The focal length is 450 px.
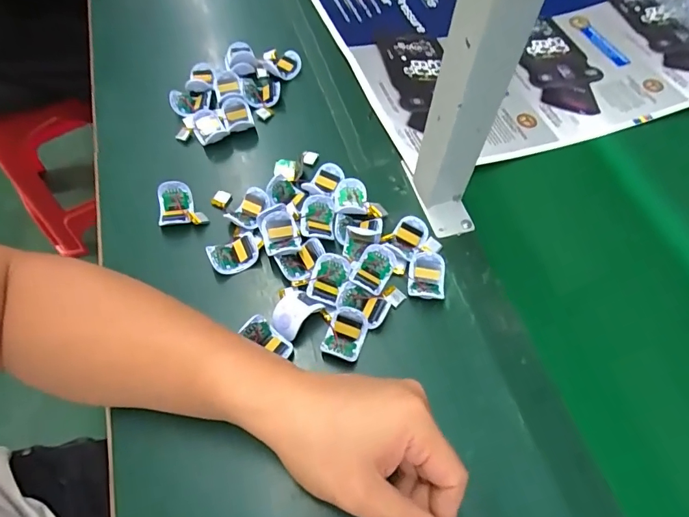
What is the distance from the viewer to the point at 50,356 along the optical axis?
11.51 inches

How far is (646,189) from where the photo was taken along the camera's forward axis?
0.53 metres

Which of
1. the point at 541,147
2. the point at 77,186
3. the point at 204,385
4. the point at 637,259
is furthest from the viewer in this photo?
the point at 77,186

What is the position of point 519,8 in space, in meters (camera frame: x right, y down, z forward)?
(0.100, -0.143, 0.259)

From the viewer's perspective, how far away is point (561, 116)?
20.58 inches

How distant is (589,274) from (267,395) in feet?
1.55

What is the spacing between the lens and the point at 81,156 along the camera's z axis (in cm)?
143.5

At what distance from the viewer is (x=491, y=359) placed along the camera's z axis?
364 mm

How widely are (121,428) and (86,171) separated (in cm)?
136.8

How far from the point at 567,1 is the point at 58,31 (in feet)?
2.79

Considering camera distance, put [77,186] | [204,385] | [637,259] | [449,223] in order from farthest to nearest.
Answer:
[77,186] → [637,259] → [449,223] → [204,385]

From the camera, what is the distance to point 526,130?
505 mm

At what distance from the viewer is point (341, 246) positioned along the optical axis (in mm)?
407

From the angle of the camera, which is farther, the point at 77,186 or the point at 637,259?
the point at 77,186

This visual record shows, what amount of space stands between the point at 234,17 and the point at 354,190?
1.206 feet

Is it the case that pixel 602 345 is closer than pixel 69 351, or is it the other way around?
pixel 69 351

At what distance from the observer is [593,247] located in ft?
1.84

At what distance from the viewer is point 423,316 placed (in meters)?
0.38

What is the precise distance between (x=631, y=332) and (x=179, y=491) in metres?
0.55

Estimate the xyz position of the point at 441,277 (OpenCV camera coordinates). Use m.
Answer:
(0.084, 0.016, 0.390)

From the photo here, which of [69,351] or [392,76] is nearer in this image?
[69,351]

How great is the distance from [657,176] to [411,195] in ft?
1.00

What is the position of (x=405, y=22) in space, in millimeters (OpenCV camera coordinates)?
(80, -309, 593)
